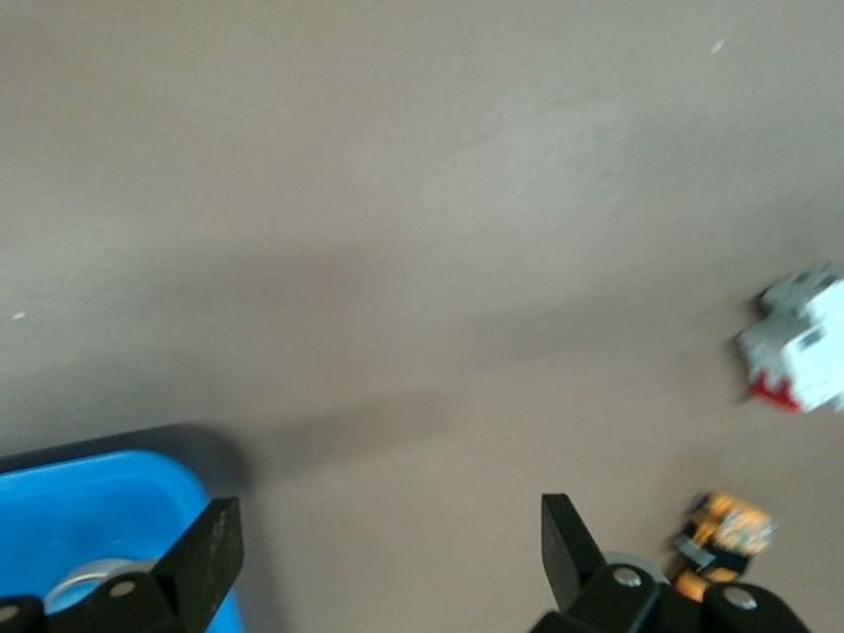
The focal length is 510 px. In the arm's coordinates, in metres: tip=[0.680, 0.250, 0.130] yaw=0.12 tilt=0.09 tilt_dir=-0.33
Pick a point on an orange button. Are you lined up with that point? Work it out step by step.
Orange button: pixel (722, 529)
Spot straight below the gripper: (385, 387)
Gap right in the picture ≈ 0.201 m
Gap up in the picture ≈ -0.090 m
Picture right, in the arm's axes = (cos(yaw), sin(yaw)) = (cos(0.12), sin(0.12)) = (0.993, 0.120)
Picture up, in the arm's axes = (-sin(yaw), cos(yaw)) = (-0.120, 0.993)
Move = gap right × picture right + gap up × picture up = 0.201 × (0.993, 0.120) + (-0.090) × (-0.120, 0.993) = (0.210, -0.065) m
New position = tip + move = (0.680, 0.250) + (0.210, -0.065) = (0.890, 0.185) m
Distance to move = √(0.210² + (-0.065)²) = 0.220 m
Lined up (within 0.02 m)? 0.220 ≥ 0.02, so no
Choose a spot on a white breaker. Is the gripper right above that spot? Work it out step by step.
White breaker: pixel (805, 343)
Spot straight below the gripper: (385, 387)
Gap right in the picture ≈ 0.231 m
Gap up in the picture ≈ 0.027 m
Picture right, in the arm's axes = (cos(yaw), sin(yaw)) = (cos(0.12), sin(0.12)) = (0.993, 0.120)
Picture up, in the arm's axes = (-sin(yaw), cos(yaw)) = (-0.120, 0.993)
Move = gap right × picture right + gap up × picture up = 0.231 × (0.993, 0.120) + 0.027 × (-0.120, 0.993) = (0.226, 0.055) m
New position = tip + move = (0.680, 0.250) + (0.226, 0.055) = (0.906, 0.305) m
Distance to move = √(0.226² + 0.055²) = 0.233 m
Lined up (within 0.02 m)? 0.233 ≥ 0.02, so no
